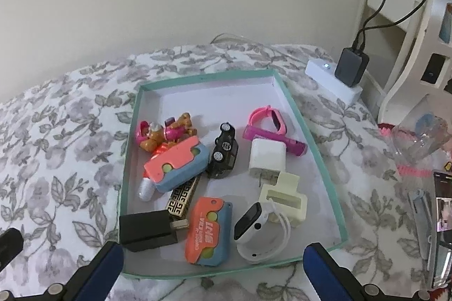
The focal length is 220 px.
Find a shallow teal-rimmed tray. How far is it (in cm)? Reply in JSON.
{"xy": [313, 149], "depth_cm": 24.8}
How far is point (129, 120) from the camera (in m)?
0.331
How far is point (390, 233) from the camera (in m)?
0.206
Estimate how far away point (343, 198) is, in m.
0.238
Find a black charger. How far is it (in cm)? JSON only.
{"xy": [149, 231], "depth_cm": 19.4}
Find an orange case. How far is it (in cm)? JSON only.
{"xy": [208, 234], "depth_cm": 20.5}
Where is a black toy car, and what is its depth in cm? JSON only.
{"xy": [225, 150], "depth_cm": 24.4}
